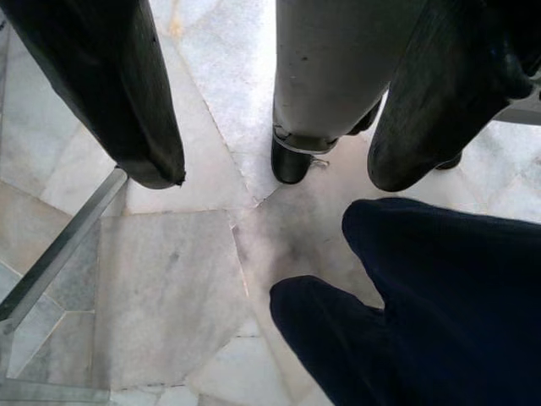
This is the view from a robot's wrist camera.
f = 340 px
(1) So how far away from us is the spot at column 266, row 136 in this picture? Round it. Spell it out.
Solution: sixty centimetres
(2) Please tell me the depth of the spot at column 170, row 111 as seen from the camera. Round it. Spell it out.
Solution: nine centimetres
(3) How far from the camera would you say the spot at column 207, row 371 is? Round it. Spell it out.
Solution: sixty centimetres
